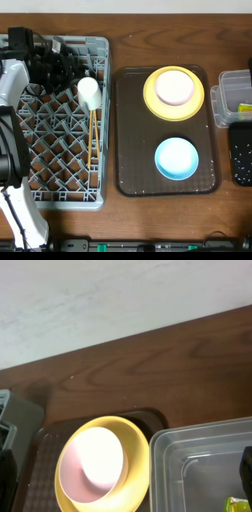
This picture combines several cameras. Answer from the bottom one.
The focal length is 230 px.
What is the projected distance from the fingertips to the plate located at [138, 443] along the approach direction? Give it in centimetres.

23.2 centimetres.

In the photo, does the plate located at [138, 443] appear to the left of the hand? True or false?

False.

